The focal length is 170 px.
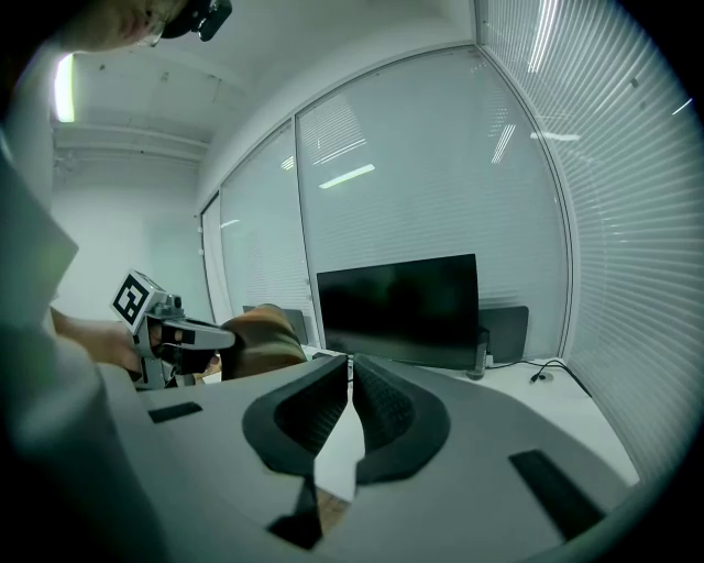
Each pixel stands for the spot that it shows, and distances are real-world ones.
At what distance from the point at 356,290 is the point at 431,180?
1.818ft

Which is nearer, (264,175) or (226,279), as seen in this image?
(264,175)

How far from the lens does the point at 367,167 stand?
0.73 m

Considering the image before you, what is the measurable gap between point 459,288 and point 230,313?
2106 mm

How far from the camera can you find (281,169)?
1017 mm

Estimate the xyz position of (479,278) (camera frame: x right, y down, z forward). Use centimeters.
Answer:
(49.3, 0.3, 56.2)

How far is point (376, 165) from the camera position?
2.311 ft

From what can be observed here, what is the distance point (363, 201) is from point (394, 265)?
15.75 inches

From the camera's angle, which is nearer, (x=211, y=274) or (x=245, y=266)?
(x=245, y=266)

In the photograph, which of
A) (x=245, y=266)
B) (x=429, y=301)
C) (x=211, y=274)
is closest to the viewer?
(x=429, y=301)

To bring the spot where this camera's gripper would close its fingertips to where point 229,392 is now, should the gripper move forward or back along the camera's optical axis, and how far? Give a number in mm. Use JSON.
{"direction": "back", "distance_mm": 58}

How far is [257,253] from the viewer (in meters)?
1.21

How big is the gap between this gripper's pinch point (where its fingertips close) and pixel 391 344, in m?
0.52

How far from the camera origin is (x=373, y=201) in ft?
2.41

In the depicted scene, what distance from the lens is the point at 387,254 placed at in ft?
2.40

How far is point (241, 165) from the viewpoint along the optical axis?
131.4 cm

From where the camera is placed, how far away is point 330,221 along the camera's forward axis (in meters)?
0.86

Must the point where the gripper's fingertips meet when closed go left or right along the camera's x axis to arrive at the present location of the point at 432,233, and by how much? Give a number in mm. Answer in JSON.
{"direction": "right", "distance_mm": 333}

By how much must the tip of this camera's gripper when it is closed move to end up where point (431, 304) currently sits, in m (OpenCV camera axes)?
(0.251, 0.027, 0.379)

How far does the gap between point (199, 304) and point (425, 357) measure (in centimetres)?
291.5

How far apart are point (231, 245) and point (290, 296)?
101.5 cm

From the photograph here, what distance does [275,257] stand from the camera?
109.4 centimetres

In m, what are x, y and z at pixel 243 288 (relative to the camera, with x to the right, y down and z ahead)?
(-1.009, 0.098, 1.377)

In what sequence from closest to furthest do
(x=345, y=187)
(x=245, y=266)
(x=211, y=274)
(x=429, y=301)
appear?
1. (x=429, y=301)
2. (x=345, y=187)
3. (x=245, y=266)
4. (x=211, y=274)

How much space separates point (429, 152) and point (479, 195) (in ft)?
0.92

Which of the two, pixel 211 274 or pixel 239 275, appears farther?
pixel 211 274

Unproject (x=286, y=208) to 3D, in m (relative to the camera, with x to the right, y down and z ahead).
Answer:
(-0.436, -0.458, 1.006)
